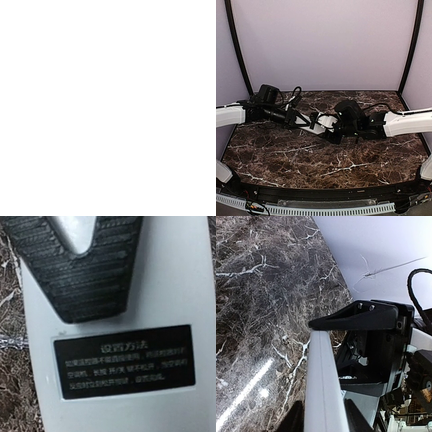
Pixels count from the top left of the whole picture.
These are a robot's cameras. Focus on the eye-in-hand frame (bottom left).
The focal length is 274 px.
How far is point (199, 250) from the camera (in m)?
0.067
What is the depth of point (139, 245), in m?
0.066
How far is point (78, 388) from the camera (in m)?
0.071
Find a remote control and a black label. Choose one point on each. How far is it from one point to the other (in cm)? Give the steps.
Remote control: pixel (164, 273), depth ≈ 6.8 cm
Black label: pixel (125, 361), depth ≈ 7.0 cm
Offset across the image ≈ 2.5 cm
Depth offset = 7.0 - 6.8 = 0.2 cm
Distance = sqrt(offset across the image^2 + depth offset^2) = sqrt(2.5^2 + 0.2^2) = 2.5 cm
